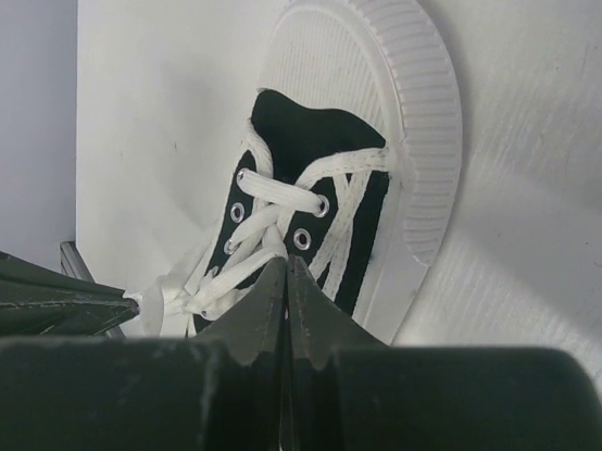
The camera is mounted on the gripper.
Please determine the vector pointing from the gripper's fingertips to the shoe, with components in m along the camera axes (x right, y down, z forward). (0.020, -0.030, 0.002)
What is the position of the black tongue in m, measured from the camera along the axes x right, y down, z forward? (0.004, -0.032, 0.168)
